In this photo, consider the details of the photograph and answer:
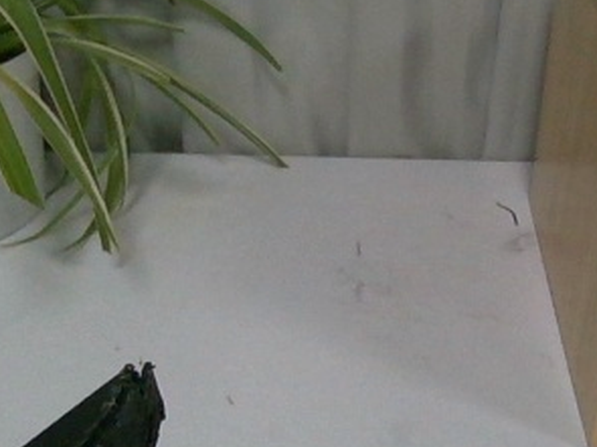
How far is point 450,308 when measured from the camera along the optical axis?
1.719 ft

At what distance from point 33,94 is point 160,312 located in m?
0.156

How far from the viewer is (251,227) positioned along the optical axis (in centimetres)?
61.3

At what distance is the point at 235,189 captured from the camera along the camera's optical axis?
2.181 ft

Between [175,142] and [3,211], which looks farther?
[175,142]

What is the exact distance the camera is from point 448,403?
0.450 meters

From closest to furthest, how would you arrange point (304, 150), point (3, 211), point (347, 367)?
1. point (347, 367)
2. point (3, 211)
3. point (304, 150)

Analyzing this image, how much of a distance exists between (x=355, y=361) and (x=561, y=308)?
0.134 meters

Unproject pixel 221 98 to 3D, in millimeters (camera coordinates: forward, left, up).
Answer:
(681, 62, 104)

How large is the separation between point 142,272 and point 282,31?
0.221m

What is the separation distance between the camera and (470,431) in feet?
1.414

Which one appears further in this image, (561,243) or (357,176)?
(357,176)

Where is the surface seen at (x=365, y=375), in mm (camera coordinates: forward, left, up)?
(474, -40, -89)

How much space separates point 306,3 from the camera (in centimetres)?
63.1

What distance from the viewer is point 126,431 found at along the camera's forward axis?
0.310 ft

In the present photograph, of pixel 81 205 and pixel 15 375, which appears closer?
pixel 15 375

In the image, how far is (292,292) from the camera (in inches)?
21.53

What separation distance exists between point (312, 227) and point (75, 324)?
18.1 cm

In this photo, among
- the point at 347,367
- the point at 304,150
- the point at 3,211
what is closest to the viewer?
the point at 347,367

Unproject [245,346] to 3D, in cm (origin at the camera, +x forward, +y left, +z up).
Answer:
(50.2, 3.1, -7.5)

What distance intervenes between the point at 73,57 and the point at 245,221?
171 millimetres

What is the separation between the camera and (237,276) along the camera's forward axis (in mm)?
564

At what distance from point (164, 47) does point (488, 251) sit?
0.301 metres
